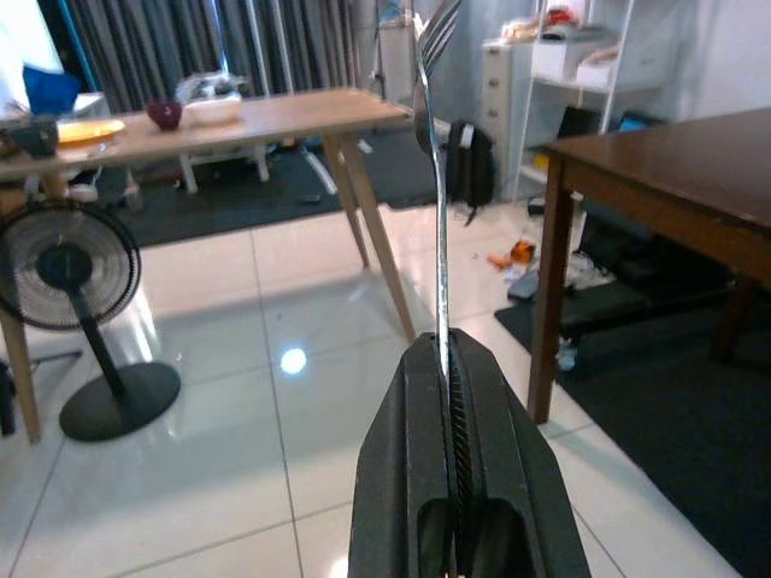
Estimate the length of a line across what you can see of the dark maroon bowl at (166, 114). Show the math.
Actual size ≈ 7.0 cm
Edges: (150, 116), (181, 114)
Apparent size = √((181 − 150)² + (116 − 114)²) = 31 px
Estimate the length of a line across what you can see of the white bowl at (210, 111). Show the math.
Actual size ≈ 13.4 cm
Edges: (184, 115), (239, 108)
Apparent size = √((239 − 184)² + (115 − 108)²) = 55 px
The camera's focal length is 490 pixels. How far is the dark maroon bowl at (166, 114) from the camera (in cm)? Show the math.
Depth = focal length × actual size / apparent size = 490 × 7.0 / 31 = 110.6 cm
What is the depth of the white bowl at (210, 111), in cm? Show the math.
Depth = focal length × actual size / apparent size = 490 × 13.4 / 55 = 119.4 cm
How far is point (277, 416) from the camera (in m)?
1.224
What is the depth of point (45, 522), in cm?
100.7
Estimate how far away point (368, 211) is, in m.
1.274
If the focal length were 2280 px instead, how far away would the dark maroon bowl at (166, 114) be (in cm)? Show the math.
Depth = focal length × actual size / apparent size = 2280 × 7.0 / 31 = 514.8 cm
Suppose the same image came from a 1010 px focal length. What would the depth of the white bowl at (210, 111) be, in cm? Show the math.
Depth = focal length × actual size / apparent size = 1010 × 13.4 / 55 = 246.1 cm
